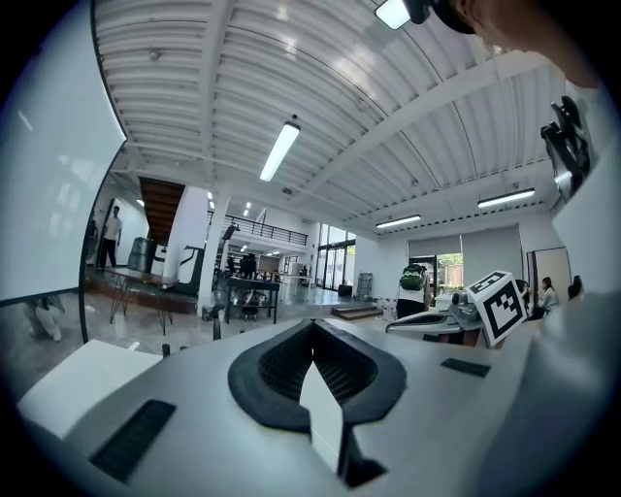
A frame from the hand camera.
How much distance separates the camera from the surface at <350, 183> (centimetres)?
Roughly 275.7 centimetres.

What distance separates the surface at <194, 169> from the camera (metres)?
Somewhere near 2.445 metres.

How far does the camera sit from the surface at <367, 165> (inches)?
85.6 inches from the camera.

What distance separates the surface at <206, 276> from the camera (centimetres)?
Looks like 255.7 centimetres.

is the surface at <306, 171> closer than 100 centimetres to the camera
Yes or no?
No.

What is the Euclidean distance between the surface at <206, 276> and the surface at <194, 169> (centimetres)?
roughly 231.0 centimetres

